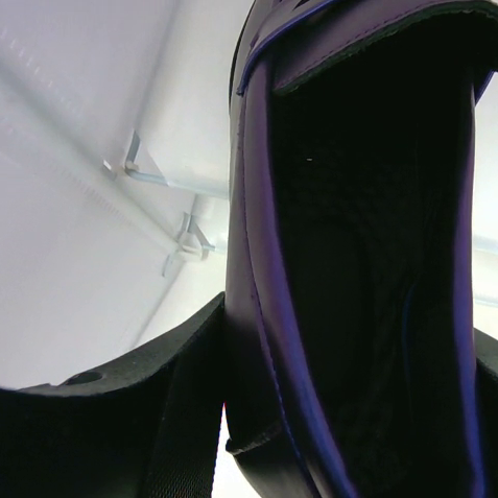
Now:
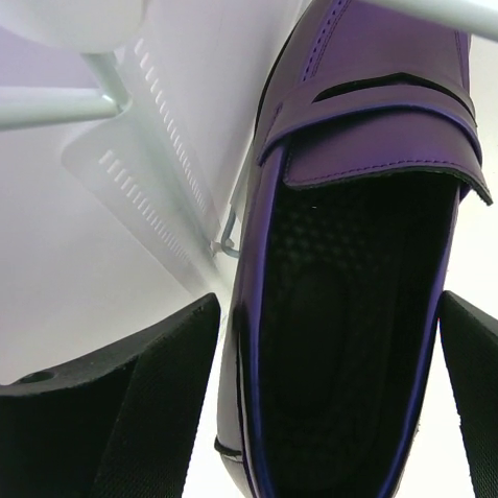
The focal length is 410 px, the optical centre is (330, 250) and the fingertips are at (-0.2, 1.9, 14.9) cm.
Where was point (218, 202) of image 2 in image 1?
[109, 120]
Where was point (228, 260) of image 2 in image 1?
[137, 186]
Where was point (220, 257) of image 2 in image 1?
[126, 181]
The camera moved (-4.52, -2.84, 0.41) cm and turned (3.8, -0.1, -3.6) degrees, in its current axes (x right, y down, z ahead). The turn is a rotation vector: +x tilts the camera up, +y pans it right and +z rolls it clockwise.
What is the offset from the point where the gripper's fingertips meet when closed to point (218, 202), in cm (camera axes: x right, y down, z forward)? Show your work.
Match in image 1: (109, 120)
Lens distortion: small
Corrected for the turn = (109, 120) rotated by (-3.8, 0.1, 3.6) degrees = (122, 136)
Parallax in x = 122 - 218 = -96 px
Pixels from centre = 122 - 330 = -208 px
Depth = (focal length * move right - pixels from centre * move ahead) / parallax = (410 * (-4.52) - (-208) * 0.41) / (-96) = (-1853.2 - (-85.28)) / (-96) = -1767.92 / (-96) = 18.4 cm
Right of the camera = (x - centre x) * depth / focal length = (218 - 330) * 18.4 / 410 = -5.0 cm
Down from the camera = (y - centre y) * depth / focal length = (202 - 250) * 18.4 / 410 = -2.2 cm
From the fingertips = (right, down, depth) - fingertips = (-5.0, -2.2, 18.4) - (-0.2, 1.9, 14.9) = (-4.8, -4.1, 3.5) cm
Between the fingers? no
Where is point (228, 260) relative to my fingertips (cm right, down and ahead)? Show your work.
Match in image 1: (137, 186)
Lens distortion: small
Corrected for the turn = (137, 186) rotated by (-3.8, 0.1, 3.6) degrees = (143, 202)
Parallax in x = 143 - 228 = -85 px
Pixels from centre = 143 - 330 = -187 px
Depth = (focal length * move right - pixels from centre * move ahead) / parallax = (410 * (-4.52) - (-187) * 0.41) / (-85) = (-1853.2 - (-76.67)) / (-85) = -1776.53 / (-85) = 20.9 cm
Right of the camera = (x - centre x) * depth / focal length = (228 - 330) * 20.9 / 410 = -5.2 cm
Down from the camera = (y - centre y) * depth / focal length = (260 - 250) * 20.9 / 410 = 0.5 cm
From the fingertips = (right, down, depth) - fingertips = (-5.2, 0.5, 20.9) - (-0.2, 1.9, 14.9) = (-5.0, -1.4, 6.0) cm
Between the fingers? no
